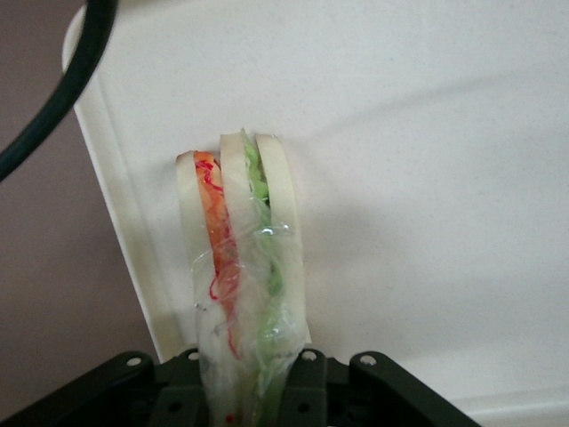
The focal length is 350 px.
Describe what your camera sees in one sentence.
A black gripper is at a sandwich with white bread and red, orange and green fillings in clear wrapping, over a white tray-like surface, with a dark cable at the upper left.

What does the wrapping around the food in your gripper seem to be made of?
Clear plastic film

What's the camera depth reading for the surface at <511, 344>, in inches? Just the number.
7.3

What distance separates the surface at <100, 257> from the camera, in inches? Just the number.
8.0

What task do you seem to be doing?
Picking up or placing a wrapped sandwich

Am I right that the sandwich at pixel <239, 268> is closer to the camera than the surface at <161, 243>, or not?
Yes

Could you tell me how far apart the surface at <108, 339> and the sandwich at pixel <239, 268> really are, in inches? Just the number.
5.2

